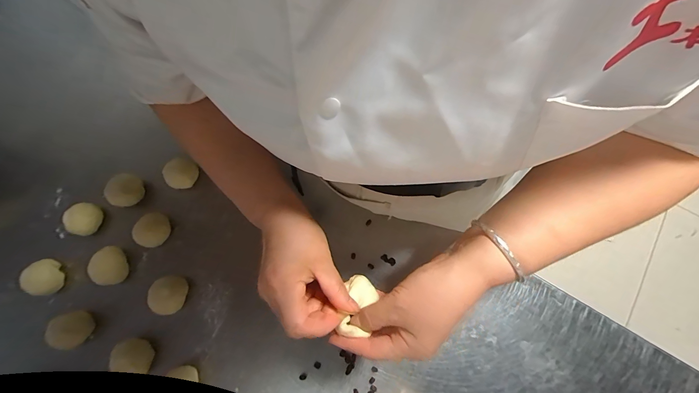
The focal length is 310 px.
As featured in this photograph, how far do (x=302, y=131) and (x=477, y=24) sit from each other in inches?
4.68

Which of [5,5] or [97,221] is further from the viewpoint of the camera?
[5,5]

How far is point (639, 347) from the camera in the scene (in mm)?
455

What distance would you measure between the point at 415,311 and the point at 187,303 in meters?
0.389

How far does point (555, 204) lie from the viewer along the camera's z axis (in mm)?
255

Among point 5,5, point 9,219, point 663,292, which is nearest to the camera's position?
point 9,219

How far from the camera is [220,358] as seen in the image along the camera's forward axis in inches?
17.81

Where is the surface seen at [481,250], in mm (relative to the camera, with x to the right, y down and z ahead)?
(110, 45, 255)

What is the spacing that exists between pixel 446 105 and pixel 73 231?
593mm

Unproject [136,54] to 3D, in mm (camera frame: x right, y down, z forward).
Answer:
(-173, -115, 248)

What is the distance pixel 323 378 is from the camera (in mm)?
447

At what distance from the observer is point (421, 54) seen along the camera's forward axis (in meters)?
0.162

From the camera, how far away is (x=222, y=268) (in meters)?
0.500

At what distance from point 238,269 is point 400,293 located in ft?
1.068

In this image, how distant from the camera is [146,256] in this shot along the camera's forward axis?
0.498m

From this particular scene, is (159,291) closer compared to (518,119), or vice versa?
(518,119)

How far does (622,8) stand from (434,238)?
0.456 m

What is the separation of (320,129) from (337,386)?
0.396m

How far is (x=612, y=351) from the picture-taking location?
45.5cm

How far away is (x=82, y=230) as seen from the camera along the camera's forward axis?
489 millimetres

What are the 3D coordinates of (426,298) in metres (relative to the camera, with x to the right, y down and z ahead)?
(0.063, 0.083, 0.250)

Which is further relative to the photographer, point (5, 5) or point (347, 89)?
point (5, 5)

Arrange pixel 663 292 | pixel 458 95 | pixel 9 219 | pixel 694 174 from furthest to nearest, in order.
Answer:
pixel 663 292, pixel 9 219, pixel 694 174, pixel 458 95
